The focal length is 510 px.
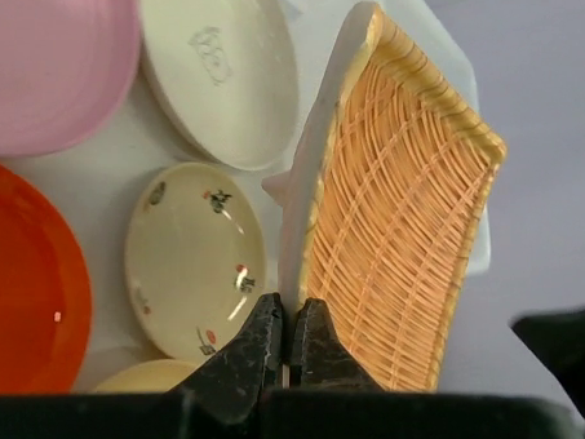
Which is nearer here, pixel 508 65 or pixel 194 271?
pixel 194 271

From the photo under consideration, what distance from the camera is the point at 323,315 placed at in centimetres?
12.4

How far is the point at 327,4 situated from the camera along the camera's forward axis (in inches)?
19.76

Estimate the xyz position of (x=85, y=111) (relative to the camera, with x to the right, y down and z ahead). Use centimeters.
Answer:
(-12.5, -6.5, 31.6)

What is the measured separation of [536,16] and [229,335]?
754 mm

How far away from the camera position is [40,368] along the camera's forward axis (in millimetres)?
272

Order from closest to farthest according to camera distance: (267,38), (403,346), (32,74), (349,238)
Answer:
(349,238), (403,346), (32,74), (267,38)

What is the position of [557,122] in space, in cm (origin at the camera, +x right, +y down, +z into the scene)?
(43.0, -15.8, 81.0)

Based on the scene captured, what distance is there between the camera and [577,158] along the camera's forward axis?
794mm

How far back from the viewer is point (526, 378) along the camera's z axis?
818mm

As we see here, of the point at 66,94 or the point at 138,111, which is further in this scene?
the point at 138,111

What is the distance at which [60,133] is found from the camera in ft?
0.981

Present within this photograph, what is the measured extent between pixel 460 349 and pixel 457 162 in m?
0.685

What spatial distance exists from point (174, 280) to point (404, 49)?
245mm

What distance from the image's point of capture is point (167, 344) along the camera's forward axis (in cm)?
34.8

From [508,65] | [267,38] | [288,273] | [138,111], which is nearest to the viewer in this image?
[288,273]

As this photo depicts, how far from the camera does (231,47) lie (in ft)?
1.520

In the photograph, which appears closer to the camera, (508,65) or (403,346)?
(403,346)

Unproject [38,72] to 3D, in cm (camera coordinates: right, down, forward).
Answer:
(-14.6, -8.4, 30.2)

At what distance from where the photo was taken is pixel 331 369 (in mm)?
88

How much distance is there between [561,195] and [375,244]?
69.7 cm

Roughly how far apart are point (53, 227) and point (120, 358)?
97 mm

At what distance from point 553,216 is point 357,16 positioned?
29.98 inches
